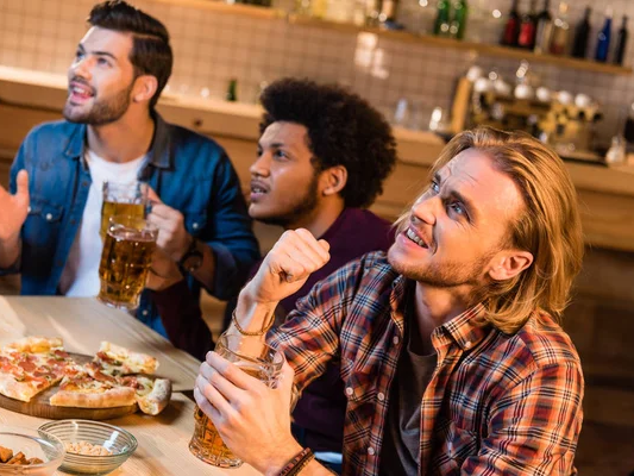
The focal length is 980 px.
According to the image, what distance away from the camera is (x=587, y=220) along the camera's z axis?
489 centimetres

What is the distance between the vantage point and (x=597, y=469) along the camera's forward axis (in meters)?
4.13

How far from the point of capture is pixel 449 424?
1.77m

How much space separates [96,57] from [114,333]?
1120 millimetres

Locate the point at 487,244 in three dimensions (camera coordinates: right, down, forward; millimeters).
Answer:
(315, 12, 1814)

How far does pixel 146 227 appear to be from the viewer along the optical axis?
86.1 inches

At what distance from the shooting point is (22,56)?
519 cm

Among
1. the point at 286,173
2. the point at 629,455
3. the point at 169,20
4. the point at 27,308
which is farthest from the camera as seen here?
the point at 169,20

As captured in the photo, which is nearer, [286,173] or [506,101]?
[286,173]

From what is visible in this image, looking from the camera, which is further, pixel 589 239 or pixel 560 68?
pixel 560 68

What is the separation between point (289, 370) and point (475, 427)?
15.3 inches

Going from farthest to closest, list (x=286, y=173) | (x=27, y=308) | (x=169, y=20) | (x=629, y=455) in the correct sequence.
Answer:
(x=169, y=20) > (x=629, y=455) > (x=286, y=173) > (x=27, y=308)

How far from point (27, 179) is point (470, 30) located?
3.41 meters

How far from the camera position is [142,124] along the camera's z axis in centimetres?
300

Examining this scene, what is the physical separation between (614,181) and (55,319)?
3.47 m

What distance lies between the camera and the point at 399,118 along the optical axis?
5.54 m

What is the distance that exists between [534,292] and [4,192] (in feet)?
4.60

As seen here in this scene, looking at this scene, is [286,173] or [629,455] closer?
[286,173]

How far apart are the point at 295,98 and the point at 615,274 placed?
9.29 ft

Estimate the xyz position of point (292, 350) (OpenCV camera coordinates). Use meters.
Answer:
(-0.05, 0.23, 1.96)

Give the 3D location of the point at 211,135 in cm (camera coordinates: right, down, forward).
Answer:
(-49, -47, 447)

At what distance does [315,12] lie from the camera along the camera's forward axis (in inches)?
206

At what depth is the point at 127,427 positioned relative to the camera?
163cm
